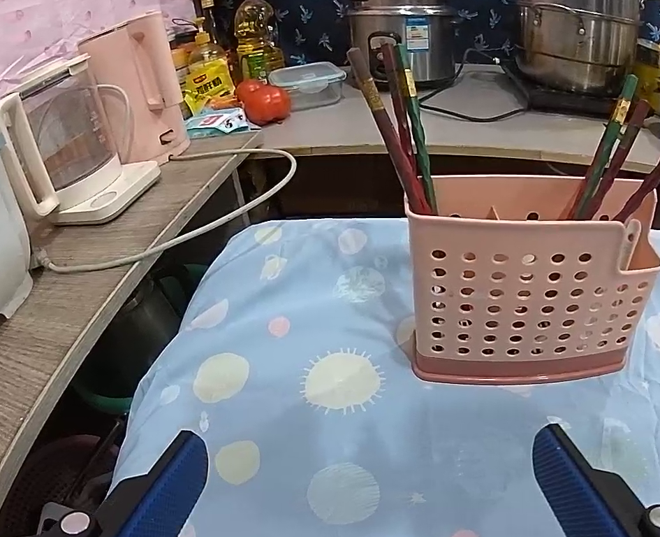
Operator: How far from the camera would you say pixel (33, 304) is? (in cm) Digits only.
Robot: 39.2
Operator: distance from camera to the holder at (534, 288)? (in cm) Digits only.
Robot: 25.5
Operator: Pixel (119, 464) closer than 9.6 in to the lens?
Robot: no
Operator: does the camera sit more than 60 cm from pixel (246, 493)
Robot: no
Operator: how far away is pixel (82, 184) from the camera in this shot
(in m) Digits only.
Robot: 0.507
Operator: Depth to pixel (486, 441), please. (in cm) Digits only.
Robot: 27.1
